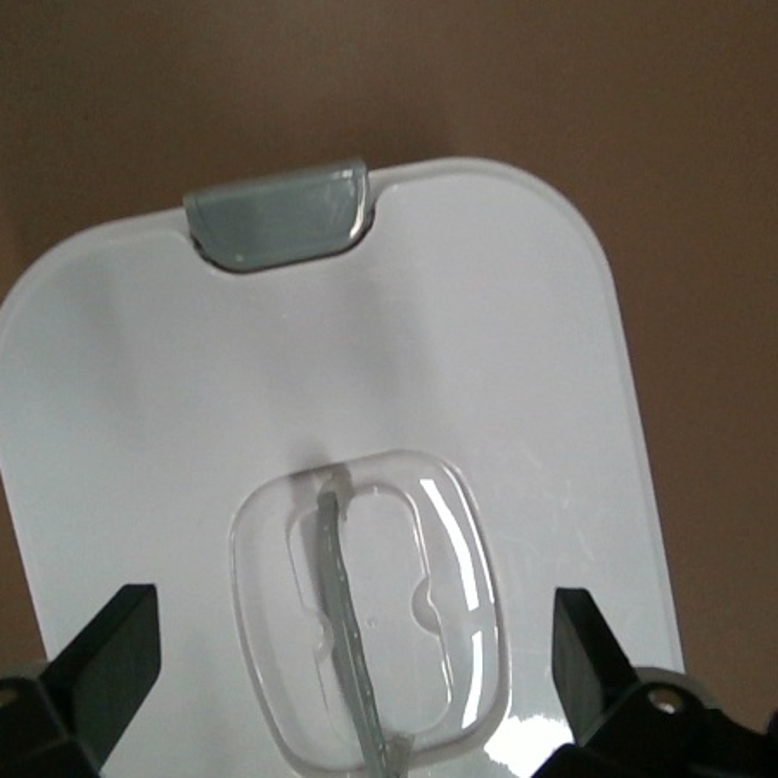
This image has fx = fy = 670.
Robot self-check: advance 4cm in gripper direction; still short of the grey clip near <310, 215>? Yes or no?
yes
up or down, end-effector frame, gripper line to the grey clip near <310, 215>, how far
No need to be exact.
11cm up
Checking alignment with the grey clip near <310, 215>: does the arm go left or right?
left
